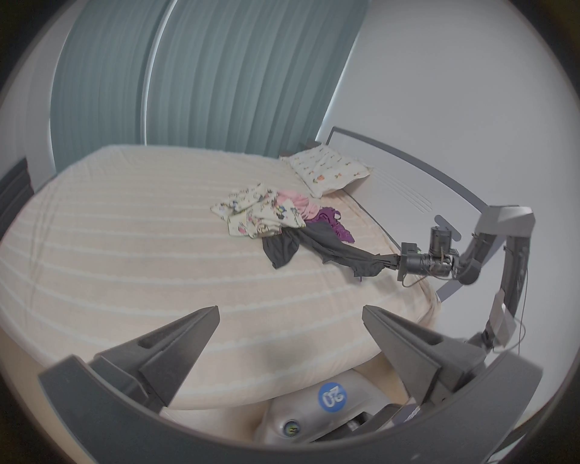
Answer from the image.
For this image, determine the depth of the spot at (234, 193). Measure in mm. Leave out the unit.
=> 649
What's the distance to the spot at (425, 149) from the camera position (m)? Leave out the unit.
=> 0.591
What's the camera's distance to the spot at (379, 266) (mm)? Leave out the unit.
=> 399
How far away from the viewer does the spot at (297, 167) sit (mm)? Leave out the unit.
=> 1168
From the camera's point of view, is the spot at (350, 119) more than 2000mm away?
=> no
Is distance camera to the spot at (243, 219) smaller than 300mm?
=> no
